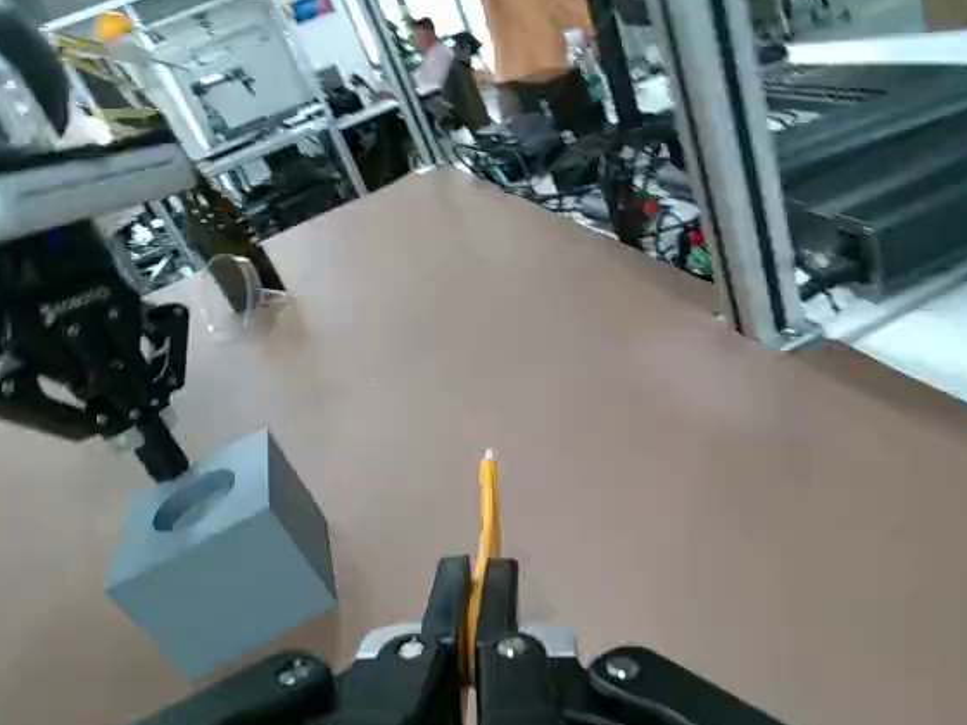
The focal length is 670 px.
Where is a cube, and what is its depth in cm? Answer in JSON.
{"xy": [221, 551], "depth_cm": 34.2}
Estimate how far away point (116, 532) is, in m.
0.553
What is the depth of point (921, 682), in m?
0.242
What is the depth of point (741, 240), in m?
0.419
